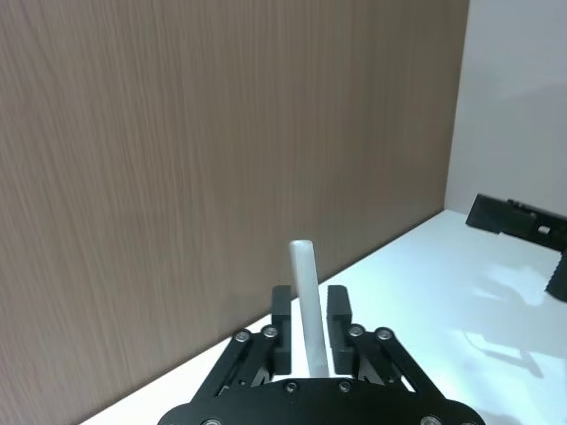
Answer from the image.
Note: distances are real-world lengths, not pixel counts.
- Euclidean distance point (164, 222) to point (143, 409): 181 mm.
- more distant of point (219, 222) / point (399, 292): Point (399, 292).
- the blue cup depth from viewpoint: Blue cup not found.
- the straw z distance from camera: 158 mm.
